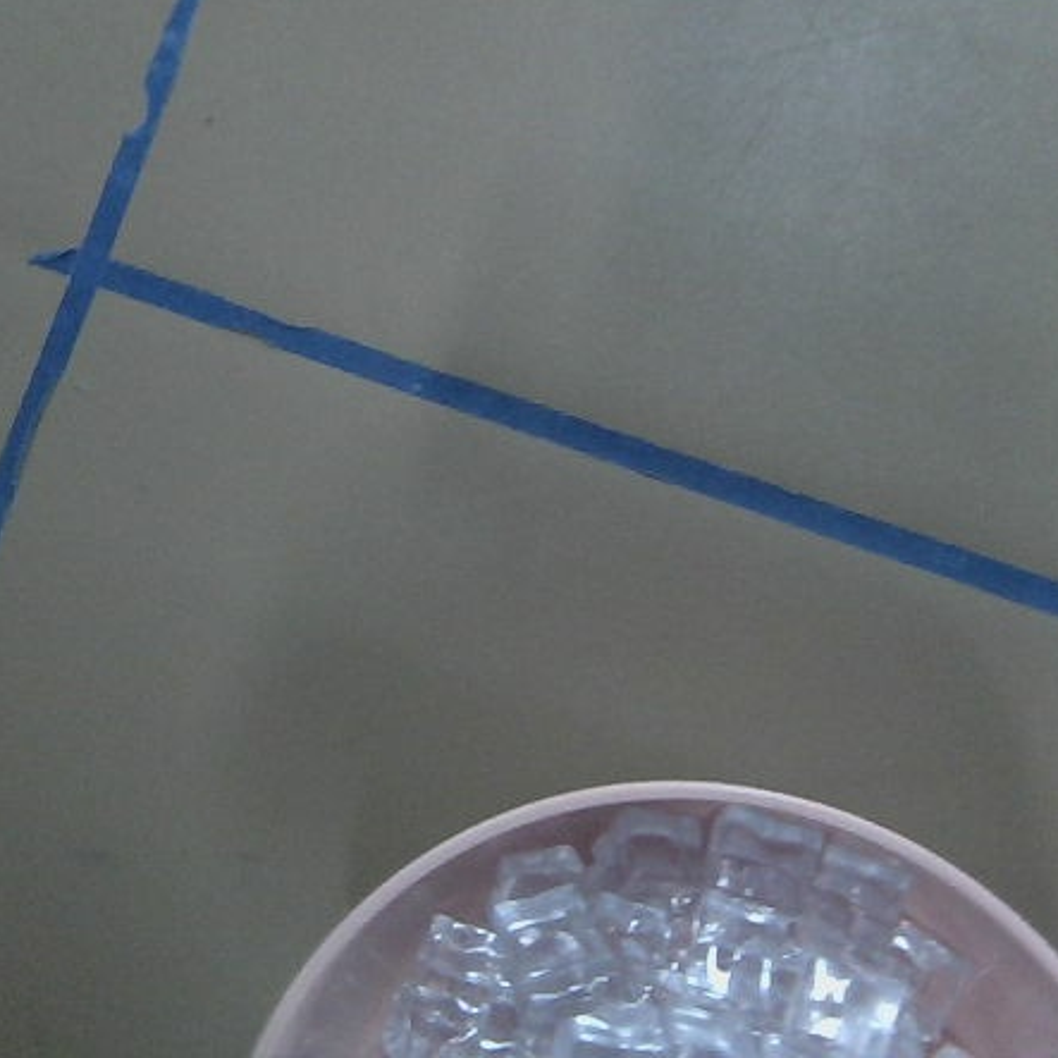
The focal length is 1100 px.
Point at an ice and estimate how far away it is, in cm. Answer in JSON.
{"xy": [763, 856], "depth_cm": 27.3}
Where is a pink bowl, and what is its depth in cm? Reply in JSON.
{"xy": [1028, 1009], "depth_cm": 25.0}
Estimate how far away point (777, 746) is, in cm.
33.0
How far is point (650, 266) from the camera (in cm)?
34.3
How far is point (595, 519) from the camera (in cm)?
33.8
